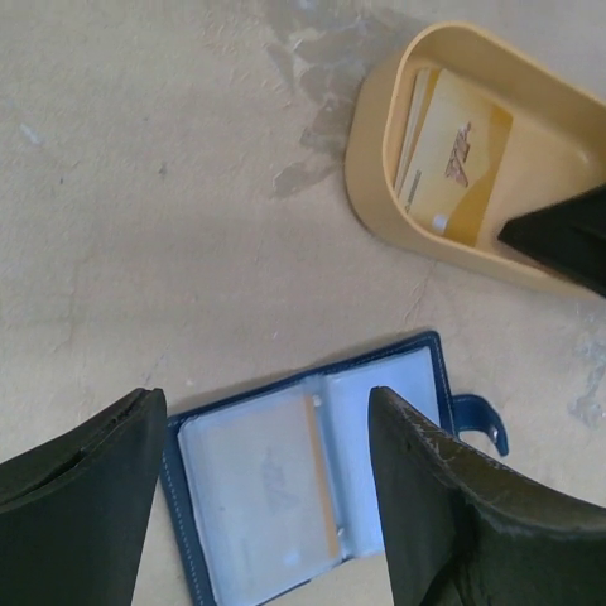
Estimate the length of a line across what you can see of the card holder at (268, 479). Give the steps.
Actual span ≈ 10.0 cm
Opposite edges: (298, 372), (363, 556)
Apparent span = sqrt((363 - 298)^2 + (556 - 372)^2) = 195 px
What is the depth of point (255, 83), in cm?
25.1
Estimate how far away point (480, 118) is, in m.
0.288
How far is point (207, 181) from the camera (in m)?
0.244
